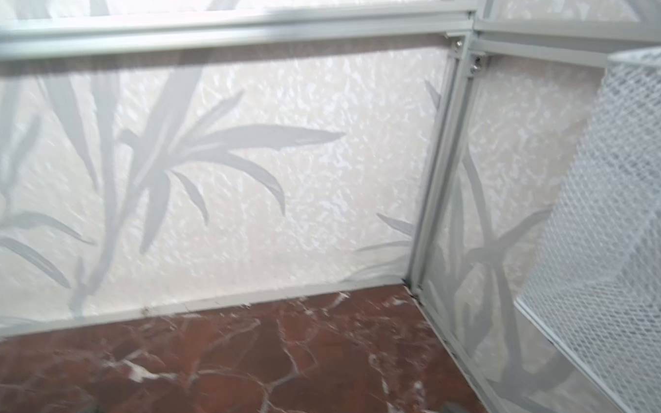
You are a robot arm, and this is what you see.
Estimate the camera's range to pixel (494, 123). 18.7 inches.
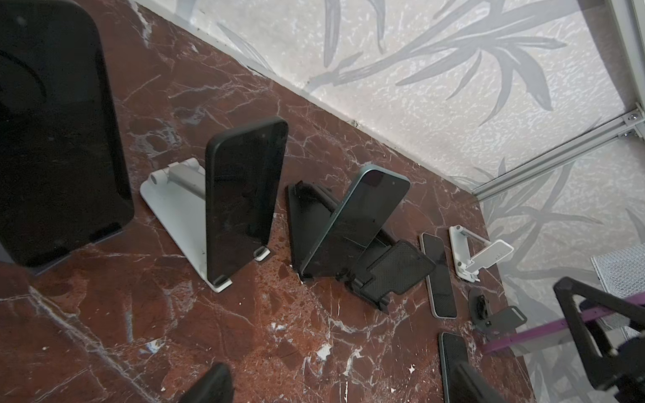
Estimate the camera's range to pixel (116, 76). 12.5 inches.
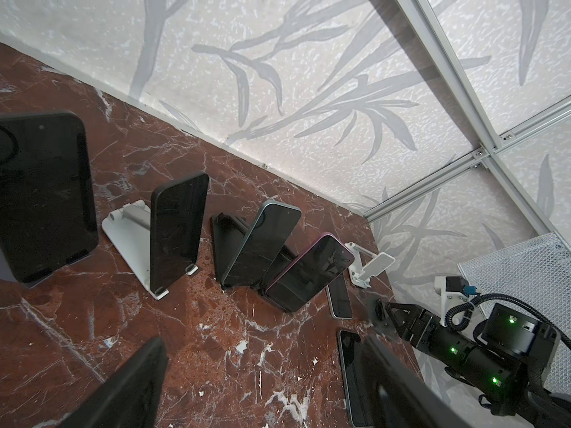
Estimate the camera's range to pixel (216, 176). 18.6 inches.
